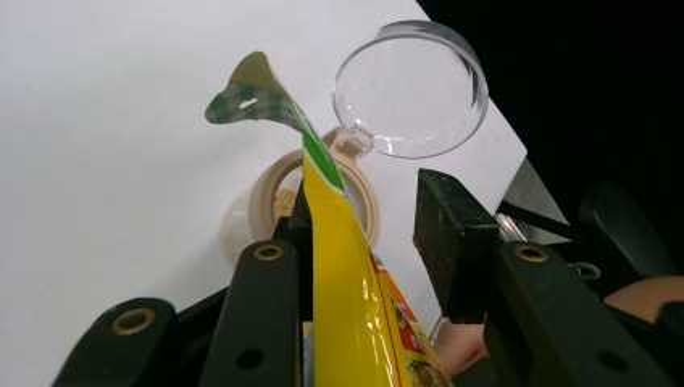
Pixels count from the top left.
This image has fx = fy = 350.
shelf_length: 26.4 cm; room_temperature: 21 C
> delta depth point (x=241, y=200) vs the beige-rimmed jar located at (x=276, y=200) in centimetres? Just the number.
7.1
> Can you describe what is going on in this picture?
A yellow and green packet is between the black jaws of a gripper, above an open jar with a beige rim and a clear lid. The jar stands on a white surface, and the area to the right is dark. Part of someone's skin shows near the lower right.
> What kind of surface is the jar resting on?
It is resting on a plain white surface.
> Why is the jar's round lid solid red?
The lid isn't red; it is clear and see-through.
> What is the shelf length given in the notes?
26.4 cm
